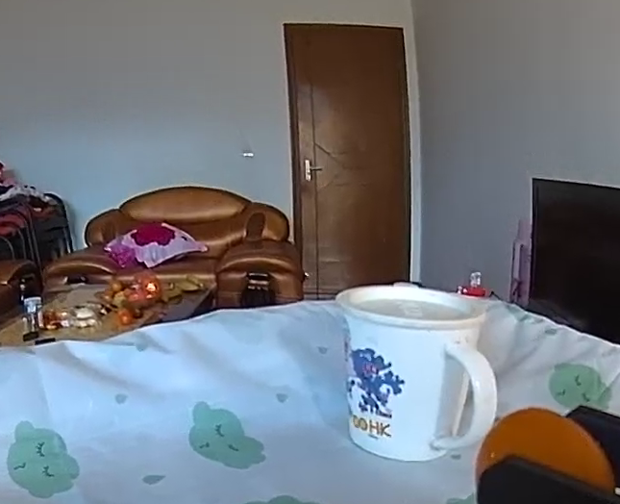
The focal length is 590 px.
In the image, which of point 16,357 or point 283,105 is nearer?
point 16,357

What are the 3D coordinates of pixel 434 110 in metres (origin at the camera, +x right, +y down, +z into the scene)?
(0.894, -1.024, 4.016)

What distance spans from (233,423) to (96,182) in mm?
4135

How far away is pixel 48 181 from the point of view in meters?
4.154

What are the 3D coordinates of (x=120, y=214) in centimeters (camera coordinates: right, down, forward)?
(-124.1, -28.6, 381.7)

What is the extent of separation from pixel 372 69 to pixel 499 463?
4455mm

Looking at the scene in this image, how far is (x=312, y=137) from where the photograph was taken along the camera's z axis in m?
4.325

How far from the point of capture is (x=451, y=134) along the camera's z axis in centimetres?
375.6

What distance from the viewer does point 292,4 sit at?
165.39 inches

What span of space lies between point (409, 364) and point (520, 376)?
0.144 m

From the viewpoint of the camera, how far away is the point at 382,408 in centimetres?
35.3

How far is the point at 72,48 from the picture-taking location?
408.3 centimetres

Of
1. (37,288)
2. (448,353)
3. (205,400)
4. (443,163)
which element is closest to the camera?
(448,353)

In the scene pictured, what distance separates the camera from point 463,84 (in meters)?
3.479

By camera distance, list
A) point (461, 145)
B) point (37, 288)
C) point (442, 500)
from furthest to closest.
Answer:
point (461, 145) > point (37, 288) > point (442, 500)

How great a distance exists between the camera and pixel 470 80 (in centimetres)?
337.3

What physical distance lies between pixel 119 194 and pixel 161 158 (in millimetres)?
410

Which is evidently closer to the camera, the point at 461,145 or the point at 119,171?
the point at 461,145

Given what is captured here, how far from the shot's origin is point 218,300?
3.106 m

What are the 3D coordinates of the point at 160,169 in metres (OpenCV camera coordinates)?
(-1.059, -0.629, 4.219)

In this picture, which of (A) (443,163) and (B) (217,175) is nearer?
(A) (443,163)

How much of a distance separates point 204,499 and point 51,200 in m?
4.089

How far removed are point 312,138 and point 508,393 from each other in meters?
4.022
